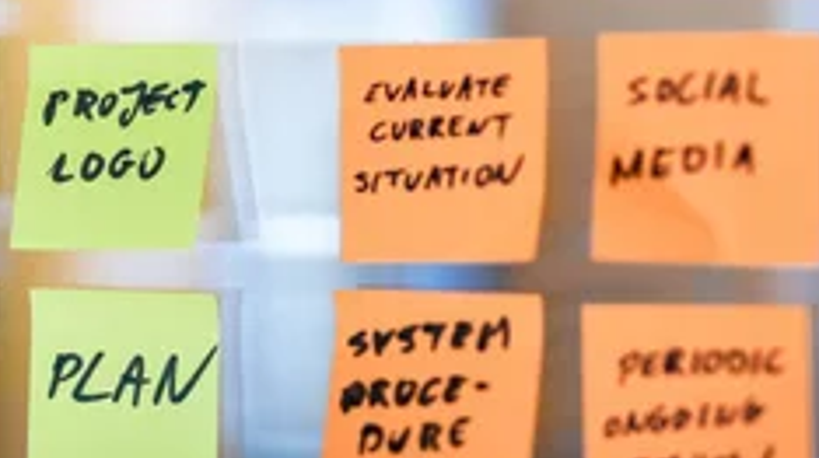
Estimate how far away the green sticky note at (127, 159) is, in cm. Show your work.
Endpoints: (114, 44), (114, 250)
Actual span ≈ 9.3 cm
Apparent span = 250 - 44 = 206 px
Focal length ≈ 2010 px
Distance = focal length * actual span / apparent span = 2010 * 9.3 / 206 = 90.7 cm
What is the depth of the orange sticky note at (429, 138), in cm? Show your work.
Endpoints: (451, 42), (450, 264)
Actual span ≈ 9.6 cm
Apparent span = sqrt((451 - 450)^2 + (264 - 42)^2) = 222 px
Distance = focal length * actual span / apparent span = 2010 * 9.6 / 222 = 86.9 cm
